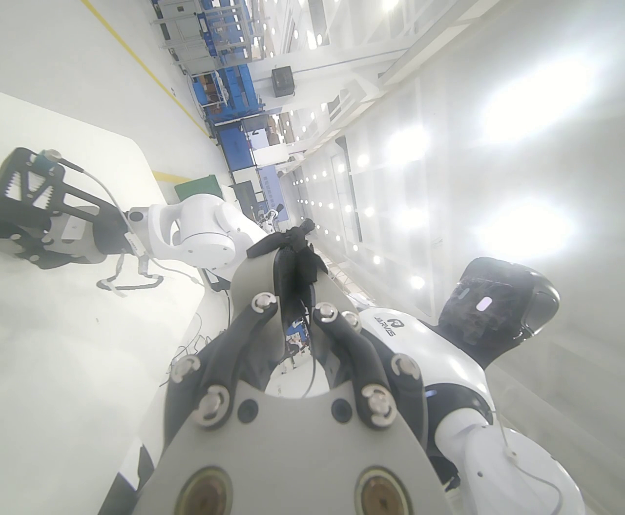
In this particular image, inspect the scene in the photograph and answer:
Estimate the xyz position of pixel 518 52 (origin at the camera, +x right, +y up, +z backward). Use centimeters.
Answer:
(184.5, 172.1, -184.1)

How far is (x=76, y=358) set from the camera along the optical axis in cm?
30.7

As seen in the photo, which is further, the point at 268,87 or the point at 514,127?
the point at 268,87

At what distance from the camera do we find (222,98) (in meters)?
4.728

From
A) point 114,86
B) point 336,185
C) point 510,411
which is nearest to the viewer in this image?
point 114,86

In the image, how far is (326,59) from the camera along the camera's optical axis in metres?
3.916

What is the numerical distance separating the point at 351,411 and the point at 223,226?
30.1 centimetres

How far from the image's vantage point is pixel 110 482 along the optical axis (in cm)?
29.3

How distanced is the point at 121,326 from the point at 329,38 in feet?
20.589

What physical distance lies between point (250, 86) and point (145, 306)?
5.512m

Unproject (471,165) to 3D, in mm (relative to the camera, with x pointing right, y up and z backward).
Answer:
(1918, 1017, -2440)

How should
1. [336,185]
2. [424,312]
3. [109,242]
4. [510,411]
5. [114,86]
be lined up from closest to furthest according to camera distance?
[109,242]
[114,86]
[510,411]
[424,312]
[336,185]

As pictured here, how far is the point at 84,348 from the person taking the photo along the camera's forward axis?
32.0 cm

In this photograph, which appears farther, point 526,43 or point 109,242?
point 526,43

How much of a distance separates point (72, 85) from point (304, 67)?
4.107m

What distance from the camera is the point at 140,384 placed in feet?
1.269

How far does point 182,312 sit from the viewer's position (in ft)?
1.944

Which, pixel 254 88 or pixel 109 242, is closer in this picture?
pixel 109 242

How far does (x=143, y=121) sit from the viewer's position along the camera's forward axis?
2.125 meters

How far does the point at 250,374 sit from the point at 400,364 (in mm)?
52

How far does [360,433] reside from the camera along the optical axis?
56mm

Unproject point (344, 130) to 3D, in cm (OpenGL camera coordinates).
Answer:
(107.5, 307.3, -533.4)

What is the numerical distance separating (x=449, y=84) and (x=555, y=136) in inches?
53.21
